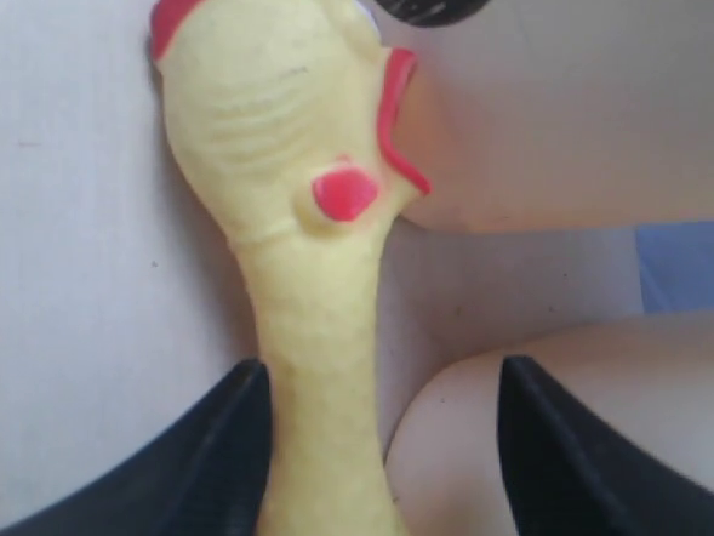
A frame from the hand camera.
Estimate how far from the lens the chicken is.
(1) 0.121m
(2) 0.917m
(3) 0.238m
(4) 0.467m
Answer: (1)
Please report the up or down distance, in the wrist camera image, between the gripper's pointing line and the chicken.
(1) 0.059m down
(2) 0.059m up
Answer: (2)
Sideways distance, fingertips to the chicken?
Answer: 0.020m left
